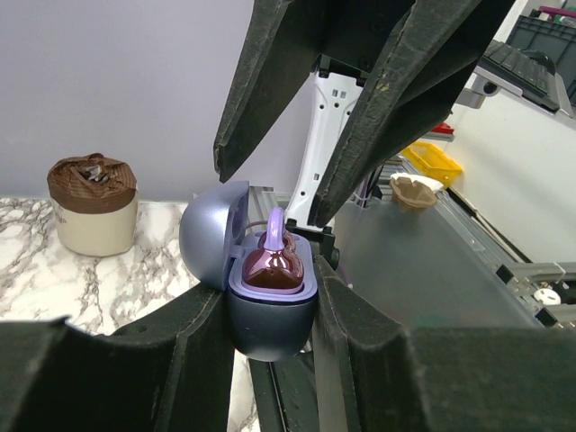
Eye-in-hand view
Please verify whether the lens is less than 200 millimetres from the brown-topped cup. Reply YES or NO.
NO
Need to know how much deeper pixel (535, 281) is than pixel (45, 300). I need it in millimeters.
249
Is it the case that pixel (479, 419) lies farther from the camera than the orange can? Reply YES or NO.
not found
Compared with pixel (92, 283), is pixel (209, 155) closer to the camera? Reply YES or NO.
NO
